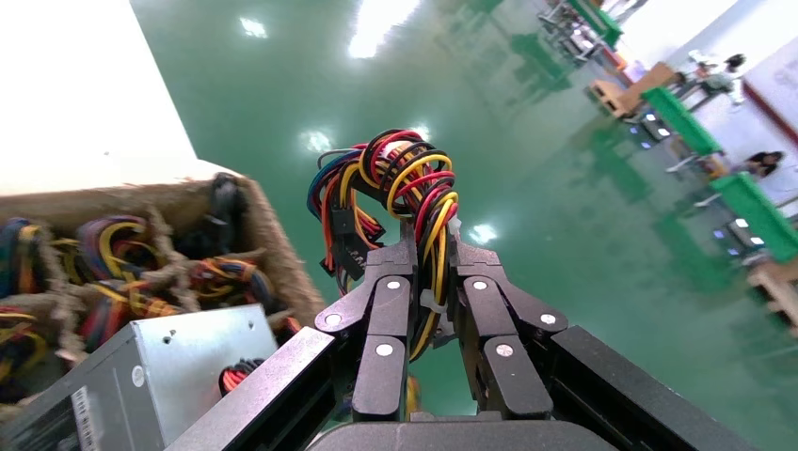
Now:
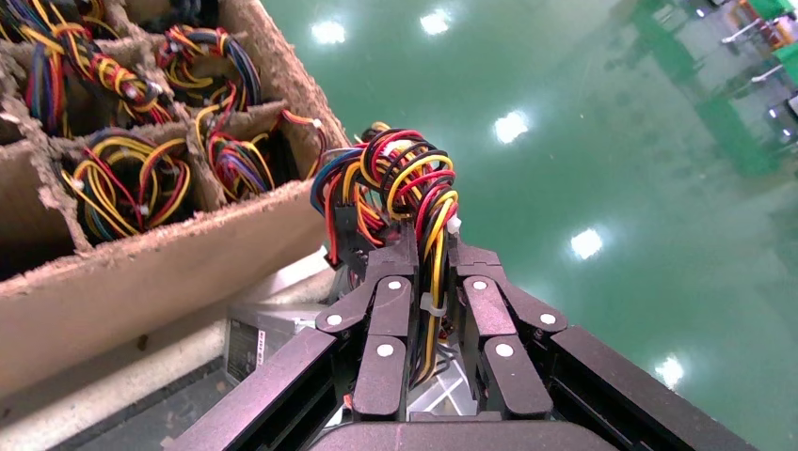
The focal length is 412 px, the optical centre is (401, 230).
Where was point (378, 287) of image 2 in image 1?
on the gripper
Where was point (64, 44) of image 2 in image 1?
[126, 295]
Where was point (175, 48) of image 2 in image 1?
[207, 276]
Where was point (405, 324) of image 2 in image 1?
on the gripper
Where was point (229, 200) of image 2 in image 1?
hidden
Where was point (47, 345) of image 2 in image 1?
out of view
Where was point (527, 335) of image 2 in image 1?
on the gripper
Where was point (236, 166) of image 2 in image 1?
hidden
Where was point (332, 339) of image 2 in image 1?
on the gripper
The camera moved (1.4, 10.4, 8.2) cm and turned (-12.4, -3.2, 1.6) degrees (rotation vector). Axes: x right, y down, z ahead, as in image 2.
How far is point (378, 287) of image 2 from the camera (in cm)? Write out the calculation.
In image 1: it moves with the camera, so can't triangulate
Depth ≈ 11.2 cm
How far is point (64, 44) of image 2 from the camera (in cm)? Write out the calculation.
In image 1: (126, 295)
Lens distortion: small
Without the rotation = (126, 295) rotated by (12.4, 3.2, -1.6) degrees = (162, 212)
Shift in y = 212 - 44 = 168 px
Pixels from centre = 212 - 230 = -18 px
Depth = (focal length · move down - pixels from centre · move ahead) / shift = (412 · 10.4 - (-18) · 8.2) / 168 = (4284.8 - (-147.6)) / 168 = 4432.4 / 168 = 26.4 cm
